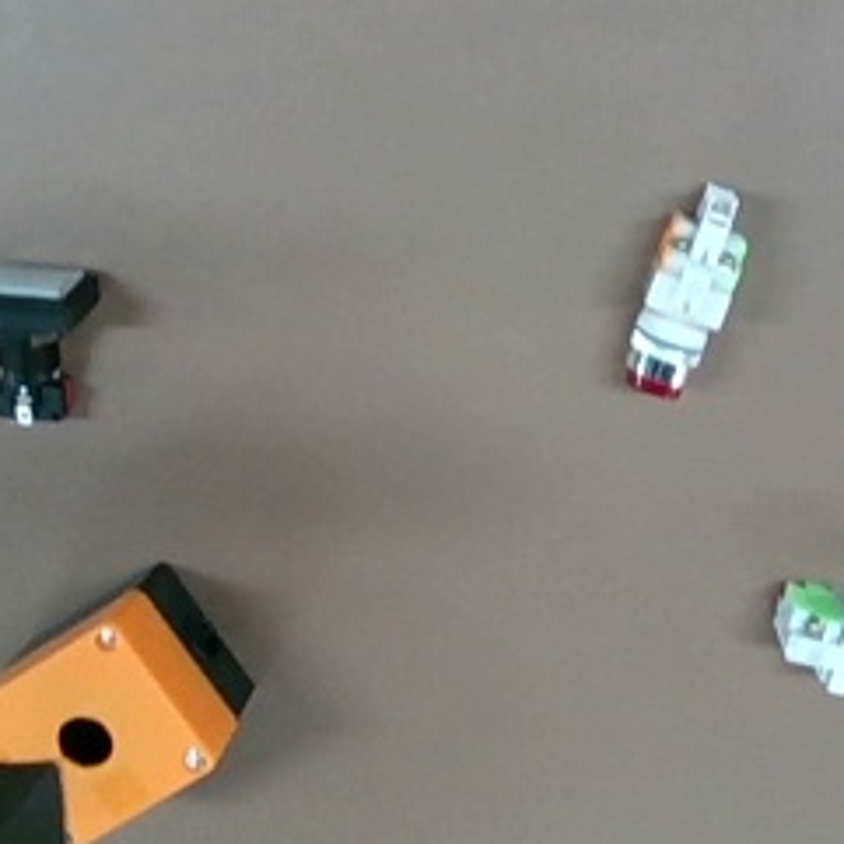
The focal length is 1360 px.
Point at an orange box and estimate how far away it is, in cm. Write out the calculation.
Position in the image: (124, 698)
Edges: (56, 634), (170, 798)
Size in pixels = √((170 − 56)² + (798 − 634)²) = 200 px
Real size ≈ 7.7 cm
Distance = focal length × real size / size in pixels = 1360 × 7.7 / 200 = 52.4 cm
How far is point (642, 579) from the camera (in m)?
0.566
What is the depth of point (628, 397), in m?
0.552
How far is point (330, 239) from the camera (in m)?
0.543
